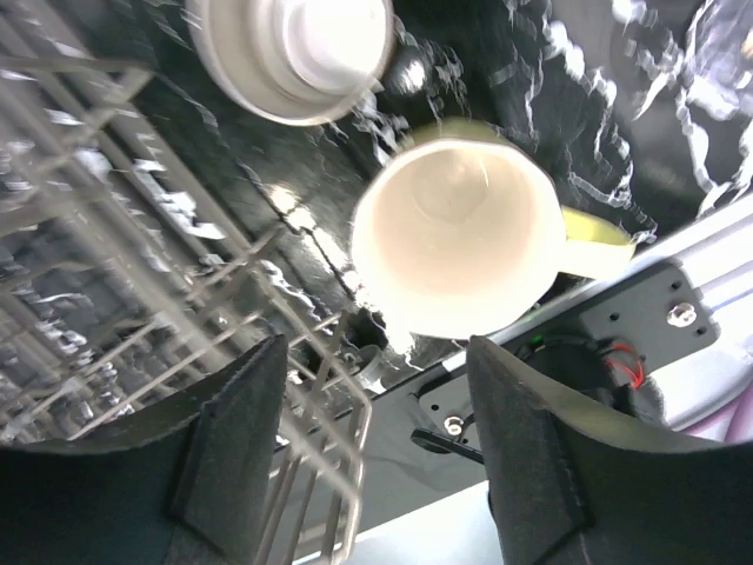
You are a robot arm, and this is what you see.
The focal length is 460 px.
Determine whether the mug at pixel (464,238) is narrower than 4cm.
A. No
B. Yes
A.
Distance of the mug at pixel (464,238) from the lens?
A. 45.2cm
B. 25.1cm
B.
